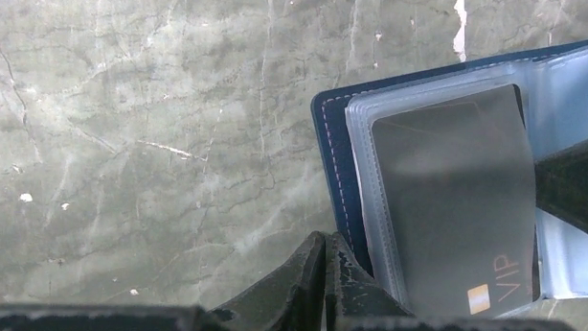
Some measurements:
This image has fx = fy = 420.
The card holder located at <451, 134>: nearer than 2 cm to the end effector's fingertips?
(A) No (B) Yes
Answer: A
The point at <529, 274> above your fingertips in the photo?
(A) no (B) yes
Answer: A
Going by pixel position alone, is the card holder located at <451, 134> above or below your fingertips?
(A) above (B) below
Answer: A
